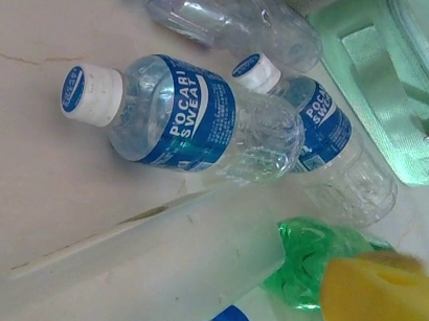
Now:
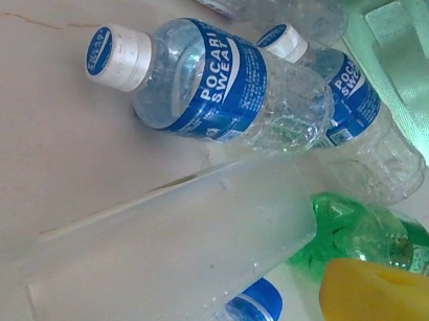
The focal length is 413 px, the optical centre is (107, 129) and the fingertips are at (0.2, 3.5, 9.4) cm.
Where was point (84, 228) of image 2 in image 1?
[53, 265]
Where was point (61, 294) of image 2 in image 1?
out of view
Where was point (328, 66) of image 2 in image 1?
[302, 92]
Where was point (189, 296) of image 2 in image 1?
out of view
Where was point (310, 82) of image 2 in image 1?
[280, 113]
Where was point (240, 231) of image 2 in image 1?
[206, 263]
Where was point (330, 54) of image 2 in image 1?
[303, 82]
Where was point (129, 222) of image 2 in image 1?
[97, 258]
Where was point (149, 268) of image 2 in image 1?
[115, 303]
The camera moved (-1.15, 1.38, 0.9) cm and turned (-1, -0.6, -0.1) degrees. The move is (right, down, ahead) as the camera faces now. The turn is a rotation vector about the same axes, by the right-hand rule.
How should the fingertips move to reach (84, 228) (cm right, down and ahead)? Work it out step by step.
In image 1: (53, 265)
Lens distortion: small
Without the rotation = (53, 265) rotated by (1, 0.6, 0.1) degrees = (57, 257)
Parallax in y = 257 - 228 = 29 px
Pixels from centre = 257 - 129 = 128 px
Depth = (focal length * move down - pixels from centre * move ahead) / parallax = (413 * 1.38 - 128 * 0.9) / 29 = (569.94 - 115.2) / 29 = 454.74 / 29 = 15.7 cm
Right of the camera = (x - centre x) * depth / focal length = (84 - 107) * 15.7 / 413 = -0.9 cm
Down from the camera = (y - centre y) * depth / focal length = (228 - 129) * 15.7 / 413 = 3.8 cm
From the fingertips = (right, down, depth) - fingertips = (-0.9, 3.8, 15.7) - (0.2, 3.5, 9.4) = (-1.1, 0.3, 6.3) cm
Between the fingers? no
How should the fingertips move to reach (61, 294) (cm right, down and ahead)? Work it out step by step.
In image 1: out of view, so can't triangulate
Estimated depth ≈ 13.6 cm
Right of the camera = (x - centre x) * depth / focal length = (61 - 107) * 13.6 / 413 = -1.5 cm
Down from the camera = (y - centre y) * depth / focal length = (294 - 129) * 13.6 / 413 = 5.4 cm
From the fingertips = (right, down, depth) - fingertips = (-1.5, 5.4, 13.6) - (0.2, 3.5, 9.4) = (-1.7, 1.9, 4.2) cm
Between the fingers? no
